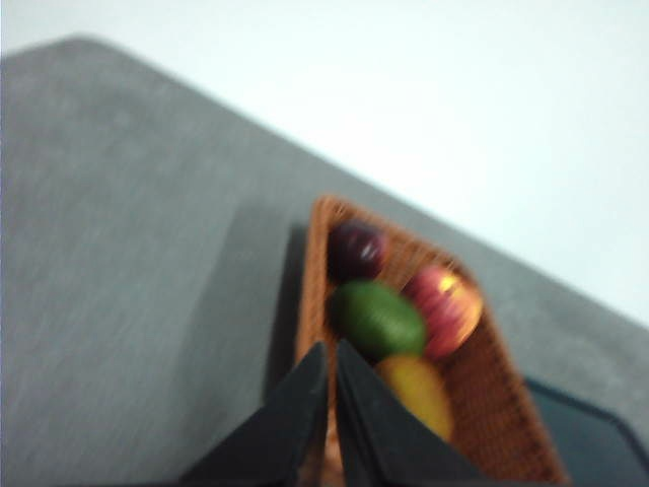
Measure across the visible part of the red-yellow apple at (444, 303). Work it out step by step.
Real size ≈ 7.5 cm
Opposite edges: (431, 265), (460, 346)
Apparent size = √((460 − 431)² + (346 − 265)²) = 86 px
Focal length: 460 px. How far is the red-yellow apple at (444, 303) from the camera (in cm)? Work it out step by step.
Depth = focal length × real size ÷ apparent size = 460 × 7.5 ÷ 86 = 40.1 cm
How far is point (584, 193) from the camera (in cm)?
79.5
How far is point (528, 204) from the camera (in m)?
0.80
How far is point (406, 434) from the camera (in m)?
0.08
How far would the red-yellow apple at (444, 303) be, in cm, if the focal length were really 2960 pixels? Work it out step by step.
Depth = focal length × real size ÷ apparent size = 2960 × 7.5 ÷ 86 = 258.1 cm
